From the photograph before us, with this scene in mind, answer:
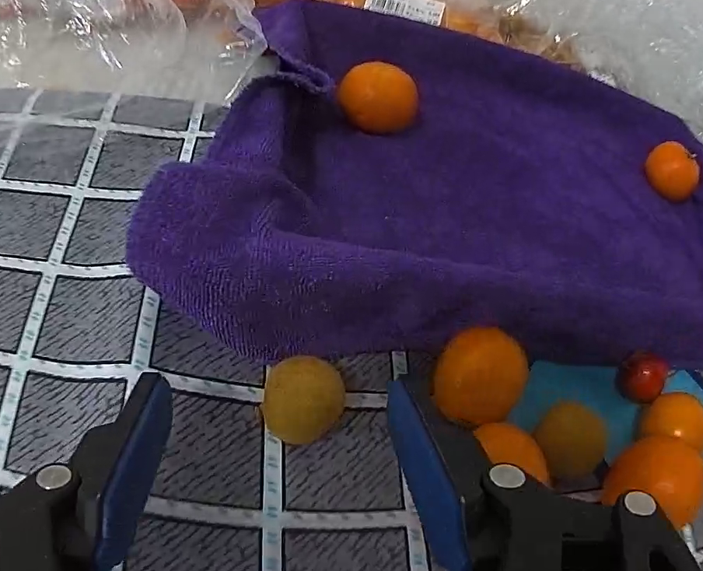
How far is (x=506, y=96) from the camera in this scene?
0.293 meters

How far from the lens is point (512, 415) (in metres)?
0.160

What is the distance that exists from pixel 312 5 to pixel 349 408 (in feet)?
0.759

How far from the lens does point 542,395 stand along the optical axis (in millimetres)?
169

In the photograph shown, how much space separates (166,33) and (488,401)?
0.234 meters

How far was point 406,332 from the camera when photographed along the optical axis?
0.154 m

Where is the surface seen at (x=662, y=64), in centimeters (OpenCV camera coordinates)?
(32.2, -20.9, 36.7)

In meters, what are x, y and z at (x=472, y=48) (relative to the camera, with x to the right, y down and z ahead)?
(0.084, -0.152, 0.279)

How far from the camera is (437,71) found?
0.280m

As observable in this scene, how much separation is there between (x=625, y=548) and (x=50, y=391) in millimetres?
150

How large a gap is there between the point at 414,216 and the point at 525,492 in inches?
5.55

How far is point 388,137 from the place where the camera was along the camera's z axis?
0.231 metres

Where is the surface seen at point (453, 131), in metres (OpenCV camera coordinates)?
(0.059, -0.084, 0.253)

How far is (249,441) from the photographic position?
13.3cm

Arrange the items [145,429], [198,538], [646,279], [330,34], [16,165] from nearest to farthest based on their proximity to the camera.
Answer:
[145,429] → [198,538] → [16,165] → [646,279] → [330,34]

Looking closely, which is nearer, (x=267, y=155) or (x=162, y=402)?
(x=162, y=402)

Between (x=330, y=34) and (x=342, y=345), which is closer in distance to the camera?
(x=342, y=345)

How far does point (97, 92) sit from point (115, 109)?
0.058ft

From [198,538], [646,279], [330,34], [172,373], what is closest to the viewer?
[198,538]

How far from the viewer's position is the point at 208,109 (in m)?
0.213

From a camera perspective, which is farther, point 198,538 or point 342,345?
point 342,345

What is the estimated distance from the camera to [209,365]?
0.143 metres

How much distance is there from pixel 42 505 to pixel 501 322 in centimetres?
14.0
